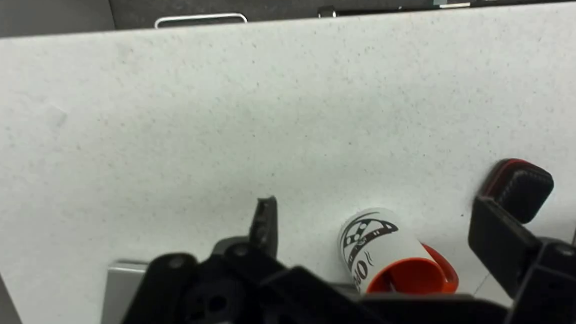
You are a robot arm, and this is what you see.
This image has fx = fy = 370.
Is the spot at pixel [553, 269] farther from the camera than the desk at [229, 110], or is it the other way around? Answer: I'd go with the desk at [229, 110].
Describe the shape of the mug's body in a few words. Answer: A cylinder, open at one end
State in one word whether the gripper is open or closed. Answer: Open
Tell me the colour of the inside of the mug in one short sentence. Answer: The inside of the mug is orange-red.
